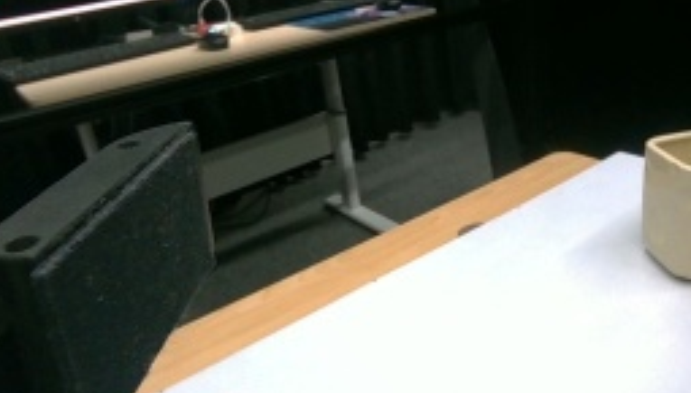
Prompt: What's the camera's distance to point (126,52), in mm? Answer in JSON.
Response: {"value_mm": 1491}

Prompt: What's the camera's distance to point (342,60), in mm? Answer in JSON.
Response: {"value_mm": 2615}

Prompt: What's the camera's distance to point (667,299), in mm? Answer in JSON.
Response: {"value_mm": 462}

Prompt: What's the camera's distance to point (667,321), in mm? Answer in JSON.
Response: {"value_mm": 438}

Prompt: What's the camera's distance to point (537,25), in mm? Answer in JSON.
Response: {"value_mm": 1561}

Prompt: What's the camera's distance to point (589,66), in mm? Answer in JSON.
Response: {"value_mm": 1583}

